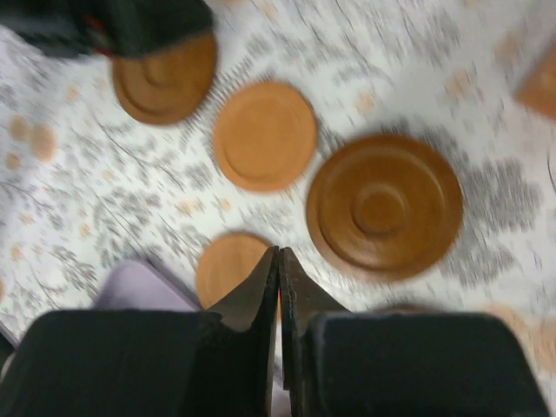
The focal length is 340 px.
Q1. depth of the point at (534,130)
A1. ~21.7 cm

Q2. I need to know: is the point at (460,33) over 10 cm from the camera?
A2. Yes

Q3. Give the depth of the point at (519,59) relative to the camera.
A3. ~21.6 cm

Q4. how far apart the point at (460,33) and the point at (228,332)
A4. ~26.2 cm

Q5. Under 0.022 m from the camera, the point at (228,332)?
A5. No

